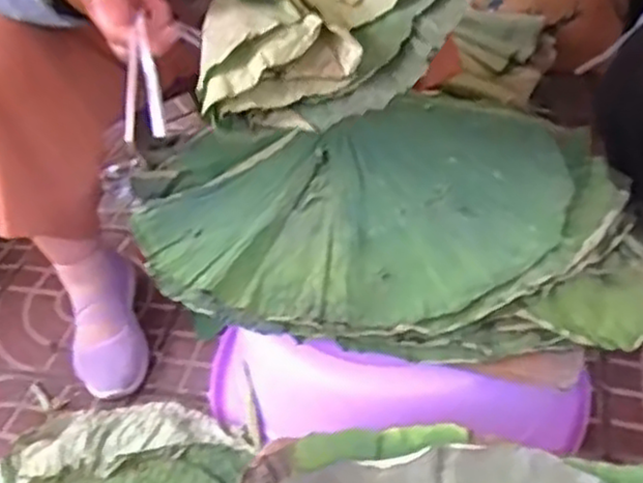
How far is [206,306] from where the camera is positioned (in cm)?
79.5

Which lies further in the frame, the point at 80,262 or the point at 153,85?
the point at 80,262

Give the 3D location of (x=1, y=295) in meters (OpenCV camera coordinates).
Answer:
(-0.513, 0.087, 1.233)

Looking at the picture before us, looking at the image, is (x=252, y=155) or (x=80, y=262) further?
(x=80, y=262)

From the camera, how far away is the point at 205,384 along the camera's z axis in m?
1.08

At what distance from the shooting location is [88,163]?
3.602ft

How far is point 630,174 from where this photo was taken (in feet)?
2.72

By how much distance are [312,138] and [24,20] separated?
351 mm

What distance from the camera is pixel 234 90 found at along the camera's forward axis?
0.62 m

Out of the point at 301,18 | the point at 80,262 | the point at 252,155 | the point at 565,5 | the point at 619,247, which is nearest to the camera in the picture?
the point at 301,18

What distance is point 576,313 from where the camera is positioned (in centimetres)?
77.0

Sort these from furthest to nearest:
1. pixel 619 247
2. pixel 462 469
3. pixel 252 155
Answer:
pixel 252 155
pixel 619 247
pixel 462 469

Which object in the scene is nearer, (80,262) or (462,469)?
(462,469)

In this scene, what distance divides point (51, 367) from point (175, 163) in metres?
0.38

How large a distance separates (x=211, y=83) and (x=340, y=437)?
0.30 metres

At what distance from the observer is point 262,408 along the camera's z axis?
917mm

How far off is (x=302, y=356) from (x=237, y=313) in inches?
5.64

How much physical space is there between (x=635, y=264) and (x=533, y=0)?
2.696 feet

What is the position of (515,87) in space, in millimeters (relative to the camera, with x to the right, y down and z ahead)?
(346, -275, 1357)

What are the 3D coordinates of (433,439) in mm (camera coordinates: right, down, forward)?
(85, 151, 578)

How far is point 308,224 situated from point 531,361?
0.923 feet

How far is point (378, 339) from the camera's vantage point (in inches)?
29.85

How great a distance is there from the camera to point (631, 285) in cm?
79.8
